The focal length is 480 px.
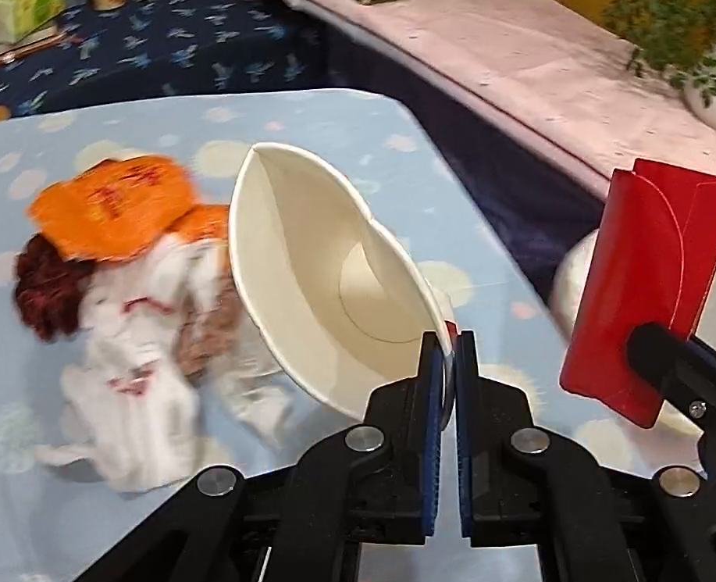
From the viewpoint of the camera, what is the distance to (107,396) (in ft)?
0.86

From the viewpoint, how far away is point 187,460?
266 millimetres

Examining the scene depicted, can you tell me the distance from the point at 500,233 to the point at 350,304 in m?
0.75

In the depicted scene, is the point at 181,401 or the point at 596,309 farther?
the point at 181,401

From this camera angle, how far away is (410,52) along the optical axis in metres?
0.61

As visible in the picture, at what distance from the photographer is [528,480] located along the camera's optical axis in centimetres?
7.4

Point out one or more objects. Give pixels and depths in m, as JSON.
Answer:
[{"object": "dark red scrap", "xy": [45, 283], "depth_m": 0.289}, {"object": "squashed paper cup", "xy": [330, 276], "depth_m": 0.157}, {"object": "pink-covered shelf", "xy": [525, 65], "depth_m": 0.651}, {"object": "orange wrapper", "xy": [115, 205], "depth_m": 0.315}]

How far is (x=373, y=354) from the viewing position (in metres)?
0.16

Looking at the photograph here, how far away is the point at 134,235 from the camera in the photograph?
31.0 centimetres

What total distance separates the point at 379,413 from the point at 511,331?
0.28 m

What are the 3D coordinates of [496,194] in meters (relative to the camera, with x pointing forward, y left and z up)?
(0.807, -0.243, 0.168)

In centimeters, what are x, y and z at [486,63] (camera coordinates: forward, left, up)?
(60.1, -17.4, 31.8)

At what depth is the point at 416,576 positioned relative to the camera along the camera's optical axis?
0.776 feet

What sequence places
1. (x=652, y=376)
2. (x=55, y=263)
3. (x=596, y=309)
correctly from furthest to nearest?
(x=55, y=263), (x=596, y=309), (x=652, y=376)

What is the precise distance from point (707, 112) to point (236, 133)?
0.77 m

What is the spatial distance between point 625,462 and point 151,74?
0.77m

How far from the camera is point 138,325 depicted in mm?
311

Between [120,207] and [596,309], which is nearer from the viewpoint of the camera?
[596,309]
